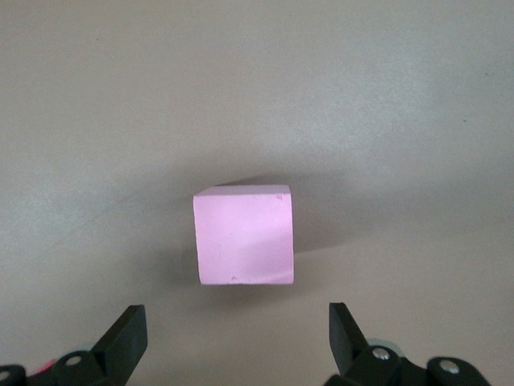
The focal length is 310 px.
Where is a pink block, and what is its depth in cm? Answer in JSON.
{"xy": [243, 223], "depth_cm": 20.3}
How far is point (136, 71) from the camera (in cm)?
25.4
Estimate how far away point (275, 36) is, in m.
0.242
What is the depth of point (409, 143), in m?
0.244
